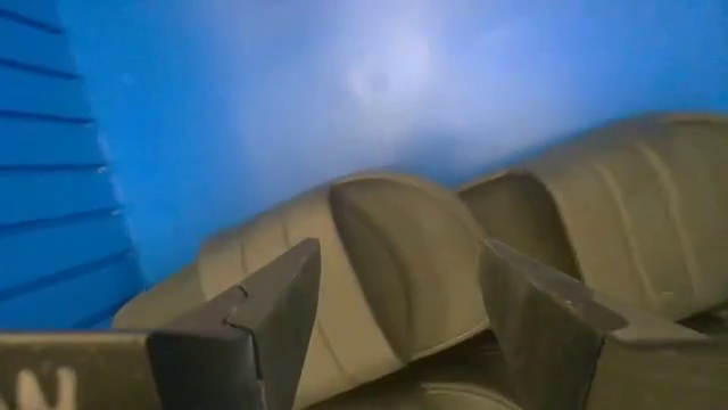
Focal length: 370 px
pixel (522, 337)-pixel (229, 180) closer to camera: pixel (522, 337)
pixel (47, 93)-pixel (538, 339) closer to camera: pixel (538, 339)
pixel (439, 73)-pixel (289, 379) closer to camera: pixel (289, 379)
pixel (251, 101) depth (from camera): 0.234 m
